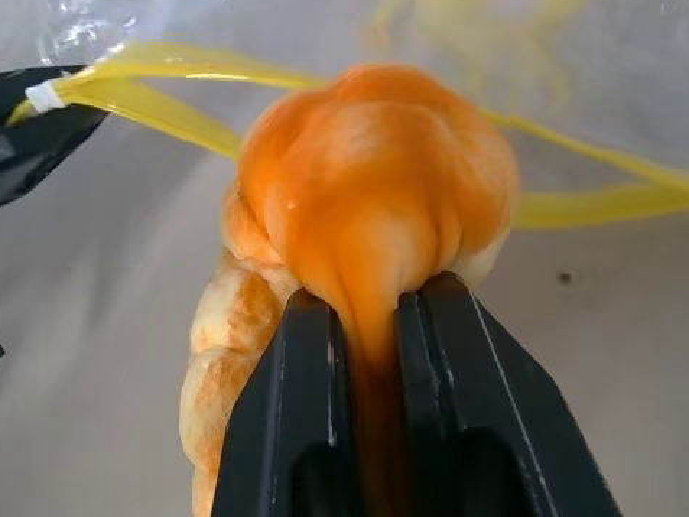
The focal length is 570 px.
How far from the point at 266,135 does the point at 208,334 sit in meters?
0.032

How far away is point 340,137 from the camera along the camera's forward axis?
7.6 centimetres

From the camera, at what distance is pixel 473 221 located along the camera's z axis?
8.0 centimetres

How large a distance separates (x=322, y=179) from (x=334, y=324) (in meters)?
0.019

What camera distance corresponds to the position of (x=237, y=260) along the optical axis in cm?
9.3

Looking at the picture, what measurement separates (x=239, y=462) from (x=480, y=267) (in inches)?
1.78

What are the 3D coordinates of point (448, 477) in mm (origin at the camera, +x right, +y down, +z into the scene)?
(11, 24, 63)

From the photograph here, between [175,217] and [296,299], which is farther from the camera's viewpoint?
[175,217]

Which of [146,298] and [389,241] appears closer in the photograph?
[389,241]

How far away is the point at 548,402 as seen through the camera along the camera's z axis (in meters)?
0.064

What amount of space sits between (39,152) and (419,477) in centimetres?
13.6

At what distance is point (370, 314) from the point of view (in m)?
0.074

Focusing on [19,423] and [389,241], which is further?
[19,423]

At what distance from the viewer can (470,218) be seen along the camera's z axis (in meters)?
0.080

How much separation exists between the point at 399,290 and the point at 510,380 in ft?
0.059

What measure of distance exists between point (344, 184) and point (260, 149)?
18 mm

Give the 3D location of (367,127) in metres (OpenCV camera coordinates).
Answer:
(0.003, -0.017, 0.076)

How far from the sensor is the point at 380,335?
0.242 feet

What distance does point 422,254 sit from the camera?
0.248ft

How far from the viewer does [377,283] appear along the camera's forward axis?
74mm

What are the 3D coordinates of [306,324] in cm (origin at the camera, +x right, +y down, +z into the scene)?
(-0.5, 0.9, 7.6)
